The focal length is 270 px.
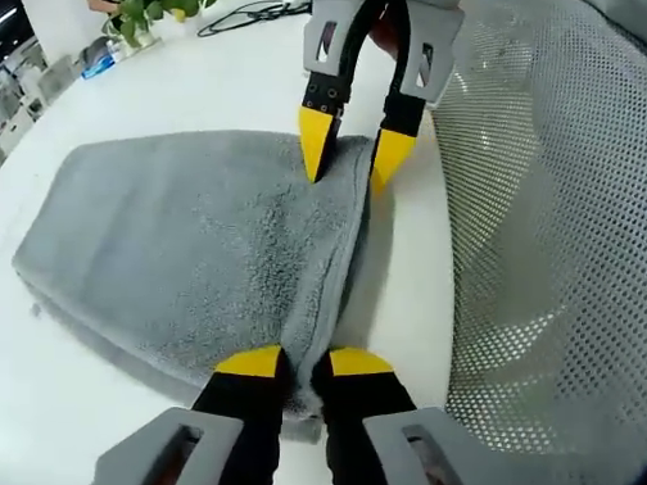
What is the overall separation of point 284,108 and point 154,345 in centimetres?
22.5

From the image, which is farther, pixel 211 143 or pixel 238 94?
pixel 238 94

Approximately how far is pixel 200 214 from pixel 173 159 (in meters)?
0.068

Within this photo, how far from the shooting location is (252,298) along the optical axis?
133 millimetres

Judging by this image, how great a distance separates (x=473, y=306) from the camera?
0.135 m

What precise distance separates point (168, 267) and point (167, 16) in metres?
0.739

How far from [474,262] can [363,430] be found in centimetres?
12.6

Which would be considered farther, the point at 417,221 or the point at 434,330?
the point at 417,221

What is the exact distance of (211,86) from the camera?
0.283 metres

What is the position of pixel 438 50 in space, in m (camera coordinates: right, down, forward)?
(0.065, -0.105, 0.113)

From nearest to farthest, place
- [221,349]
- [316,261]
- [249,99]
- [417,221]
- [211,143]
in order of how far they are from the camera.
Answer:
[221,349] < [316,261] < [417,221] < [211,143] < [249,99]

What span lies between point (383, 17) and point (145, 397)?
27.9cm

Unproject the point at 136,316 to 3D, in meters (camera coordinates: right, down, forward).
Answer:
(-0.105, 0.044, 0.124)

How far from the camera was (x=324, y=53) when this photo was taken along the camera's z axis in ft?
0.436

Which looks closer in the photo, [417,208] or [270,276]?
[270,276]

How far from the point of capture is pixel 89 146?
214mm

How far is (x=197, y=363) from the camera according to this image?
0.374 feet

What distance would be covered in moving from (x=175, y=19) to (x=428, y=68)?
71.4 centimetres

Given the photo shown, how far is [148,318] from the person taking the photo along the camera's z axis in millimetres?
124

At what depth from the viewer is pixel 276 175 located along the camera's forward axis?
17.6 centimetres

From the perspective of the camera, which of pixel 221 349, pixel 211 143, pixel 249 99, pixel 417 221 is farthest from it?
pixel 249 99

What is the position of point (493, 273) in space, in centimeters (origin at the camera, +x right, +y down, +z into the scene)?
(10.1, 2.0, 13.8)

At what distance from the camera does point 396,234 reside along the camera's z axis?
160 mm
